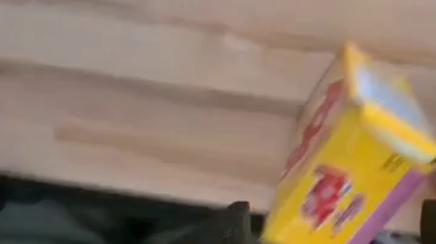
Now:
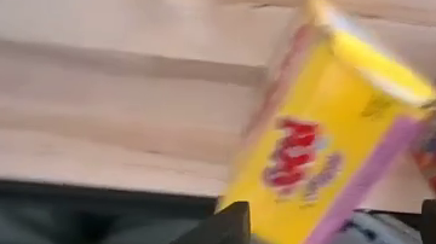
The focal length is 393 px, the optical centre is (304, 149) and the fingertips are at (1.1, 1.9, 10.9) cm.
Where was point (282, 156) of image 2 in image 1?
[317, 195]
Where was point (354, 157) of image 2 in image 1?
[373, 199]
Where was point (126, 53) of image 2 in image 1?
[189, 87]
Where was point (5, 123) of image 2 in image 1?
[87, 140]
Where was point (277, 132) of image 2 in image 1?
[313, 175]
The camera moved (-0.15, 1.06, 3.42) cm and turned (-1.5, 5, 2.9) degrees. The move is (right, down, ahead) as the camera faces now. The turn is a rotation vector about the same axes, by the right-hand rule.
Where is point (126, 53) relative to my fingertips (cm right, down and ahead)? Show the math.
Same point in image 1: (189, 87)
Lens distortion: small
With the camera's turn undone = (189, 87) rotated by (1.5, -5, -2.9) degrees = (147, 81)
Disparity in y = 81 - 53 = 28 px
Pixels from centre = 81 - 149 = -68 px
Depth = (focal length * move down - pixels from centre * move ahead) / disparity = (393 * 1.06 - (-68) * 3.42) / 28 = (416.58 - (-232.56)) / 28 = 649.14 / 28 = 23.2 cm
Right of the camera = (x - centre x) * depth / focal length = (126 - 304) * 23.2 / 393 = -10.5 cm
Down from the camera = (y - centre y) * depth / focal length = (53 - 149) * 23.2 / 393 = -5.7 cm
From the fingertips = (right, down, depth) - fingertips = (-10.5, -5.7, 23.2) - (1.1, 1.9, 10.9) = (-11.6, -7.6, 12.3) cm
Would closing now pinch that exact spot? no
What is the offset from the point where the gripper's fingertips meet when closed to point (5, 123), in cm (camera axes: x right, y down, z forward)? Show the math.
Same point in image 1: (87, 140)
Lens distortion: small
With the camera's turn undone = (87, 140) rotated by (1.5, -5, -2.9) degrees = (39, 141)
Disparity in x = 39 - 5 = 34 px
Pixels from centre = 39 - 304 = -265 px
Depth = (focal length * move right - pixels from centre * move ahead) / disparity = (393 * (-0.15) - (-265) * 3.42) / 34 = (-58.95 - (-906.3)) / 34 = 847.35 / 34 = 24.9 cm
Right of the camera ≈ -19.2 cm
Down from the camera ≈ -1.6 cm
From the fingertips = (right, down, depth) - fingertips = (-19.2, -1.6, 24.9) - (1.1, 1.9, 10.9) = (-20.3, -3.5, 14.0) cm
Would closing now pinch that exact spot? no
